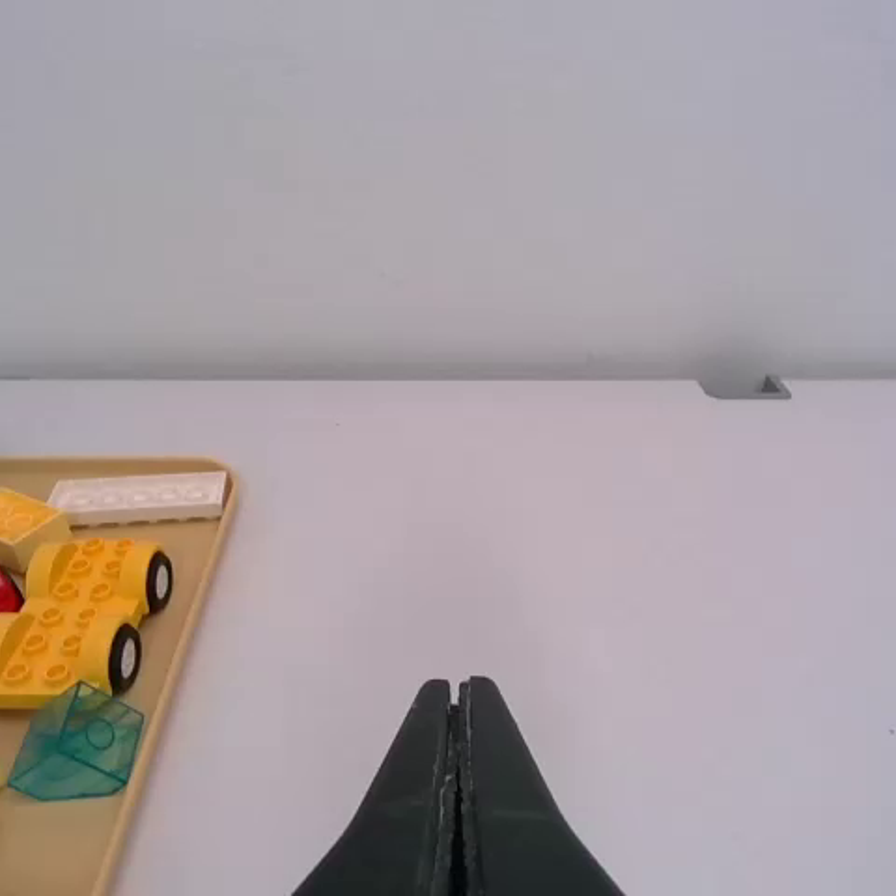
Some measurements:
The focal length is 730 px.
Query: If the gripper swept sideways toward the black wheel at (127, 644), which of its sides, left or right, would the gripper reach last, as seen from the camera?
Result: left
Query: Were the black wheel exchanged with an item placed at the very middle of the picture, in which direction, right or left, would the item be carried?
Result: left
